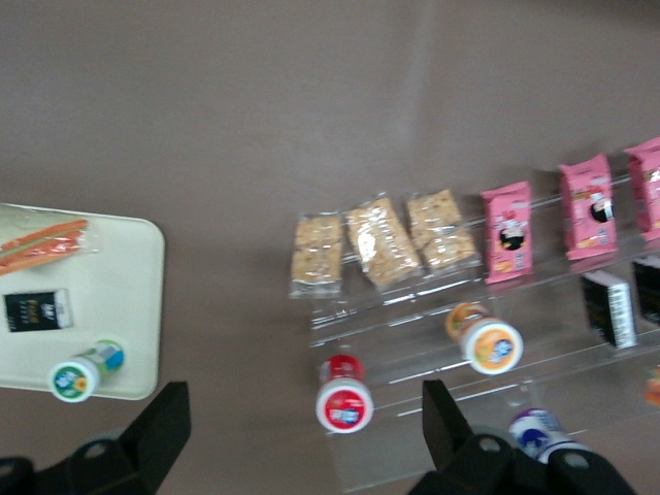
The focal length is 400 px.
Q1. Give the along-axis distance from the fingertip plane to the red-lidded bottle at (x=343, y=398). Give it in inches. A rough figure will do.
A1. Around 9 in forward.

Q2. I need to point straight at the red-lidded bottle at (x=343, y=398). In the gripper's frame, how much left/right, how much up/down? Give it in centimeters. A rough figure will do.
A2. The gripper should go 2 cm to the right and 13 cm down.

